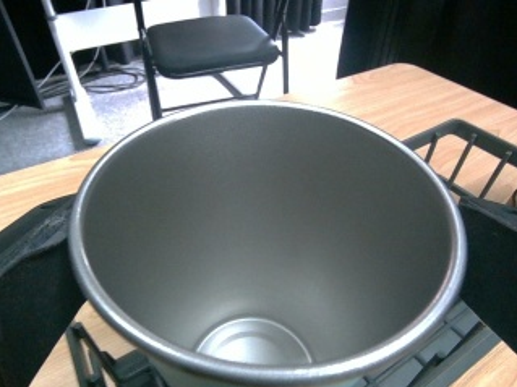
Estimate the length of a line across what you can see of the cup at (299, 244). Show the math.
Actual size: about 7.4 cm
Opposite edges: (68, 244), (465, 244)
Apparent size = 465 - 68 = 397 px
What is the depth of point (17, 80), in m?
1.37
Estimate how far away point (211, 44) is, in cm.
104.0
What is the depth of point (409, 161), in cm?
8.3
